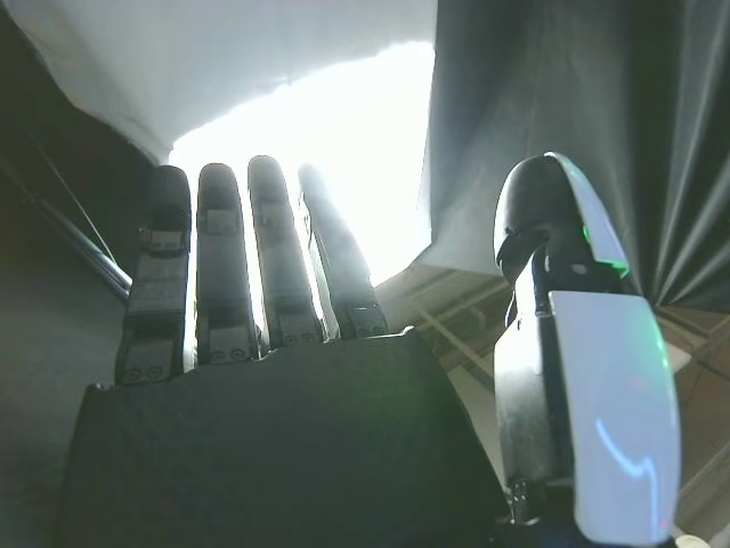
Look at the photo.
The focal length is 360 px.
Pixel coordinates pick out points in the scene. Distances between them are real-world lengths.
The estimated distance from the spot at (191, 96) to the spot at (246, 93) is 0.080 m.
The distance between the lens and the spot at (331, 25) is 0.531 m.
From the camera's viewpoint, the farther of the spot at (165, 89) and the spot at (421, 27) is the spot at (421, 27).
The camera is separated from the spot at (246, 93) by 0.542 m.
